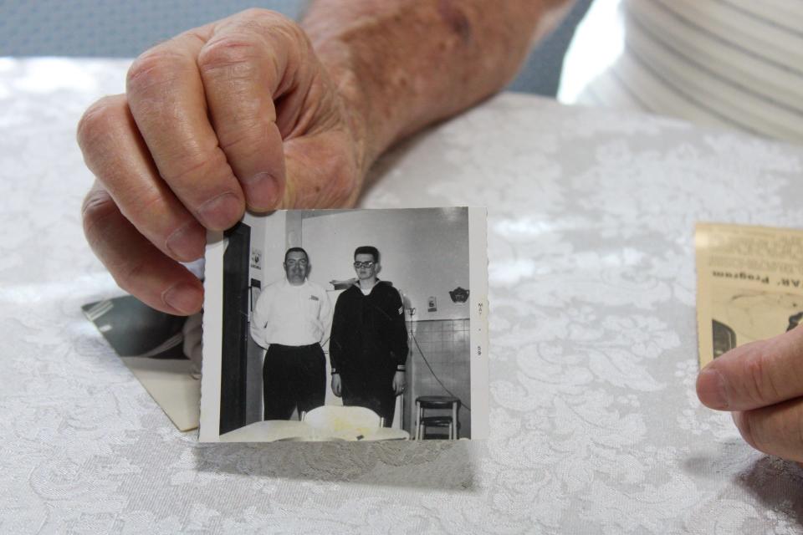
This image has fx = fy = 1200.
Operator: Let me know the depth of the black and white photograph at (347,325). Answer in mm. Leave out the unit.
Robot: 382
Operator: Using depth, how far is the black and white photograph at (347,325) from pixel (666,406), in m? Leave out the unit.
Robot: 0.114
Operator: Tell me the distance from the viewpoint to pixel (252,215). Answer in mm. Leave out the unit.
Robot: 393
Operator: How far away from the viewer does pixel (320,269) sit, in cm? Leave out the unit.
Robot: 38.5
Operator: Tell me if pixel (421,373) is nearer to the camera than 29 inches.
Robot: yes
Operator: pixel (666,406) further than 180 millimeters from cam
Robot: yes
